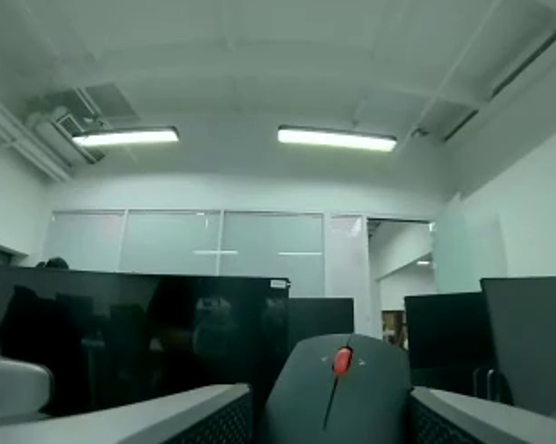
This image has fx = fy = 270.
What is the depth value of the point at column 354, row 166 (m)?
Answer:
around 3.292 m
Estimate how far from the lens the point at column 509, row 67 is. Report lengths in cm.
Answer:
around 204.1 cm
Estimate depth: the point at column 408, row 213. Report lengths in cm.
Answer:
around 306.6 cm
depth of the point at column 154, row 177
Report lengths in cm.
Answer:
around 329.7 cm
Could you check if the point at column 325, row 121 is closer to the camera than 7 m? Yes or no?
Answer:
yes
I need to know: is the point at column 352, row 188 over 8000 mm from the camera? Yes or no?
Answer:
no
